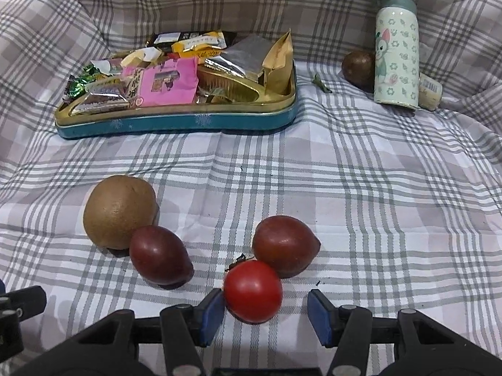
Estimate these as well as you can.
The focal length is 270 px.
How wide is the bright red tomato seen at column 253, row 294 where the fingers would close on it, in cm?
3.5cm or so.
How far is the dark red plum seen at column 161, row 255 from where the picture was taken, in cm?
Approximately 15.2cm.
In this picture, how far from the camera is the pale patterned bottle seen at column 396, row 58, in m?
0.276m from the camera.
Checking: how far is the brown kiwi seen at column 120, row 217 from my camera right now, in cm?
It's 15.9cm away.
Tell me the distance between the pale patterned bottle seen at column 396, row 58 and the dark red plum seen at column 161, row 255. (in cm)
Approximately 35.3cm.
